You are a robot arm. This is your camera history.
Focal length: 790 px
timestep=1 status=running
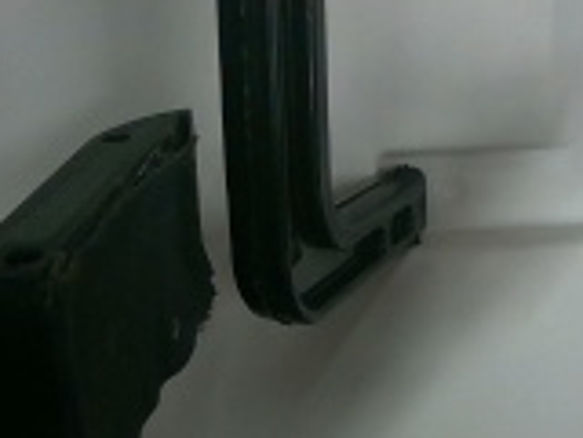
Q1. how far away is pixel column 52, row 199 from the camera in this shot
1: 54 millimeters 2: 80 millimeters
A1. 2

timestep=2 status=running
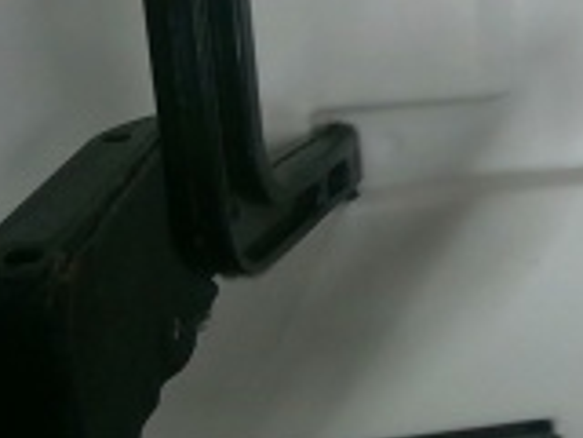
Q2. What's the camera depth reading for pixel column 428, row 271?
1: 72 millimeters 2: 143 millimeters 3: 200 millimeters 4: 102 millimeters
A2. 2

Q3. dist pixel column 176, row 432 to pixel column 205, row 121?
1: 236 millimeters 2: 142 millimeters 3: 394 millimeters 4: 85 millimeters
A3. 4

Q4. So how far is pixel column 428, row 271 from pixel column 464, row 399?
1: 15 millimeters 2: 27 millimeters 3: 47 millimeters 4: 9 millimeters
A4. 2

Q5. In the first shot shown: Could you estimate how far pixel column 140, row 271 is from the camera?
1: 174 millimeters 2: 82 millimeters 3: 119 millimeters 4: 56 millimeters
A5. 2

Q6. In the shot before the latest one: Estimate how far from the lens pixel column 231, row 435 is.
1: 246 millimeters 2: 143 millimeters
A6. 2

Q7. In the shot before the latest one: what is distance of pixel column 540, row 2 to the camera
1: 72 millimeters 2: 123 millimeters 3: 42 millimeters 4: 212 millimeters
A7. 2

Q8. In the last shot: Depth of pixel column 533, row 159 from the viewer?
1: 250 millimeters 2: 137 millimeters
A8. 2

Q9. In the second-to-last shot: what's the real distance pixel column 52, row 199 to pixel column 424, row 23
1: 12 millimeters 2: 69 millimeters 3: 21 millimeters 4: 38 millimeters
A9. 2

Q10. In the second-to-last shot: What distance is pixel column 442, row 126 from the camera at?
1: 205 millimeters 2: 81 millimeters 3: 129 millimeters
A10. 3

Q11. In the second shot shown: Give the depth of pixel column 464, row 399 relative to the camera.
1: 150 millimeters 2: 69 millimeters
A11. 1

